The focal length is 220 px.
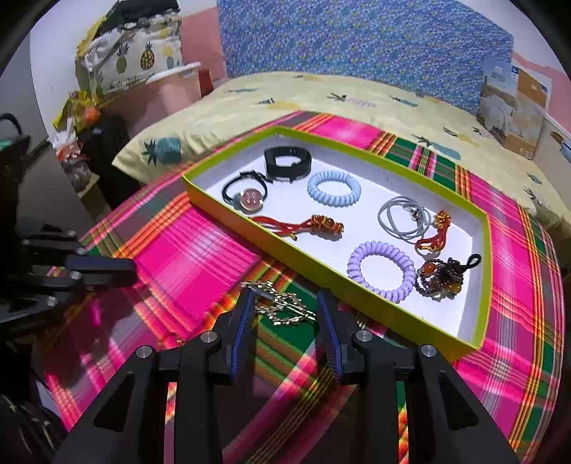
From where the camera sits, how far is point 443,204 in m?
0.184

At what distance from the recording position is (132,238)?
0.186 metres

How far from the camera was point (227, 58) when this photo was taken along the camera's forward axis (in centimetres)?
105.2

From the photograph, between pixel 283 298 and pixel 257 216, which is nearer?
pixel 283 298

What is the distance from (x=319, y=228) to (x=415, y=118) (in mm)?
831

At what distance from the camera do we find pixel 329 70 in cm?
102.2

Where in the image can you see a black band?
(287,164)

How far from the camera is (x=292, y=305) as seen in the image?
0.141 m

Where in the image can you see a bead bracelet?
(441, 277)

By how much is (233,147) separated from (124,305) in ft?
0.653

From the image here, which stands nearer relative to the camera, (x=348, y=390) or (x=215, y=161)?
(x=348, y=390)

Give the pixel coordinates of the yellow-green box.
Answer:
(321, 284)

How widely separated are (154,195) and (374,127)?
0.373 metres

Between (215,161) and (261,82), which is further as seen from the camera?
(261,82)

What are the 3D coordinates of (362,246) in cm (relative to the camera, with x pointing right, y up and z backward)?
(6.0, -0.5, -16.2)

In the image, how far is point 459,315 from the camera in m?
0.124

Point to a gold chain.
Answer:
(282, 307)

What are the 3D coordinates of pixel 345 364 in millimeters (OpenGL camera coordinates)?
(22, -44, -67)

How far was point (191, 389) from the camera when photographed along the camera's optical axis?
0.051 m

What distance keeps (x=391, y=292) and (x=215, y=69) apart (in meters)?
1.620

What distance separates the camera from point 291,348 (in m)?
0.125
